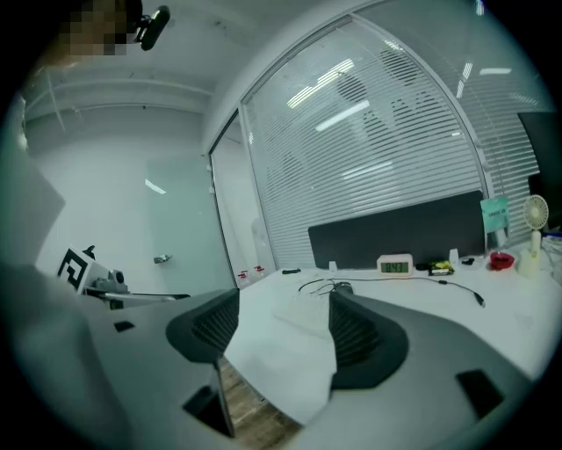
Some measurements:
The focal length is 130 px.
- Estimate the distance between the camera and the point at x=221, y=157. Reply in plain English.
- 2.05 meters, roughly.
- Estimate the real-world distance between the point at x=258, y=264 and the point at x=221, y=157. Reply in plain English.
- Roughly 1.97 meters in a straight line.
- I want to know how far the point at x=228, y=213 is from the camera. Reply in plain English.
- Approximately 2.02 meters.
- From the camera, how far is the point at x=314, y=331? Reply in plain English.
- Looks like 0.27 meters.
- Report the depth value at the point at x=325, y=336. Reply in plain English.
- It's about 0.25 meters away.
